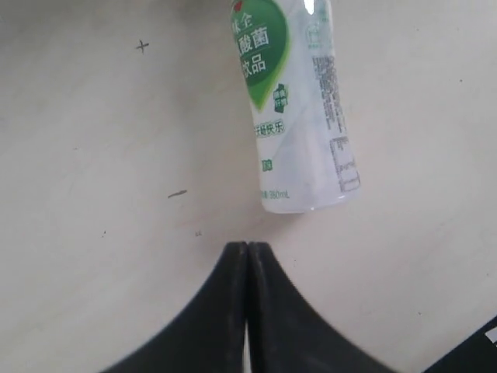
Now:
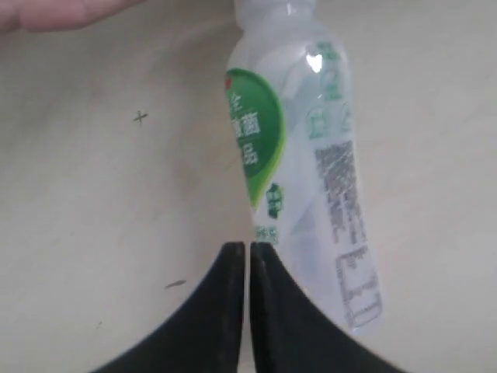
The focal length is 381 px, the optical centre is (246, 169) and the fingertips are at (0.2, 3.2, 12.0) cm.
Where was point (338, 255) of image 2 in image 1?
[331, 138]
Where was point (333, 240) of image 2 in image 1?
[327, 127]
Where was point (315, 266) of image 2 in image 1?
[314, 146]
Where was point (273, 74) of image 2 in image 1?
out of view
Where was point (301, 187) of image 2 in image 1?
[302, 86]
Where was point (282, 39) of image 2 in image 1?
out of view
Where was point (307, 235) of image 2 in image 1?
[307, 124]
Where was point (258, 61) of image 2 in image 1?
out of view
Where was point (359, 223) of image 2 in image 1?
[342, 119]
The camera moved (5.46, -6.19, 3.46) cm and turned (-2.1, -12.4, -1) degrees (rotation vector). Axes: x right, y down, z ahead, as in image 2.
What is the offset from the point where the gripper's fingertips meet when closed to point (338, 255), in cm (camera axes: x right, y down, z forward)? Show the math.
In image 1: (331, 138)
Lens distortion: small
With the camera's turn undone = (331, 138) rotated by (2.1, 12.4, 1) degrees = (425, 123)
Shift in y = 123 - 255 = -132 px
Pixels from centre = 123 - 169 = -46 px
Depth = (focal length * move down - pixels from centre * move ahead) / shift = (381 * (-6.19) - (-46) * 3.46) / (-132) = (-2358.39 - (-159.16)) / (-132) = -2199.23 / (-132) = 16.7 cm
Right of the camera = (x - centre x) * depth / focal length = (338 - 246) * 16.7 / 381 = 4.0 cm
Down from the camera = (y - centre y) * depth / focal length = (255 - 169) * 16.7 / 381 = 3.8 cm
Offset = (right, down, depth) - fingertips = (4.0, 3.8, 16.7) - (0.2, 3.2, 12.0) = (3.8, 0.6, 4.7) cm
Is that point where the fingertips would close? no
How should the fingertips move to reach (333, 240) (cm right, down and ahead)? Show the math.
In image 1: (327, 127)
Lens distortion: small
With the camera's turn undone = (327, 127) rotated by (2.1, 12.4, 1) degrees = (420, 111)
Shift in y = 111 - 240 = -129 px
Pixels from centre = 111 - 169 = -58 px
Depth = (focal length * move down - pixels from centre * move ahead) / shift = (381 * (-6.19) - (-58) * 3.46) / (-129) = (-2358.39 - (-200.68)) / (-129) = -2157.71 / (-129) = 16.7 cm
Right of the camera = (x - centre x) * depth / focal length = (333 - 246) * 16.7 / 381 = 3.8 cm
Down from the camera = (y - centre y) * depth / focal length = (240 - 169) * 16.7 / 381 = 3.1 cm
Offset = (right, down, depth) - fingertips = (3.8, 3.1, 16.7) - (0.2, 3.2, 12.0) = (3.6, -0.1, 4.7) cm
Is that point where the fingertips would close? no
